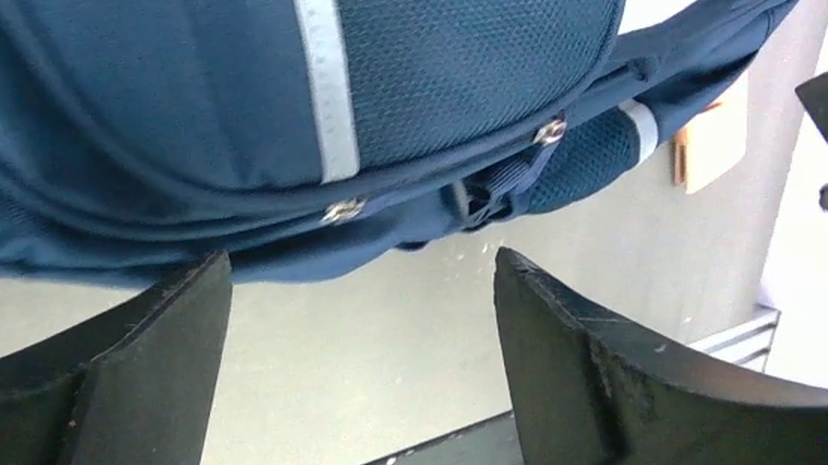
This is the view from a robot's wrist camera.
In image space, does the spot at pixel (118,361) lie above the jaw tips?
No.
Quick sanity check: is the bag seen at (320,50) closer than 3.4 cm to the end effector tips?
No.
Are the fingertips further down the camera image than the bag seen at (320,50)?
Yes.
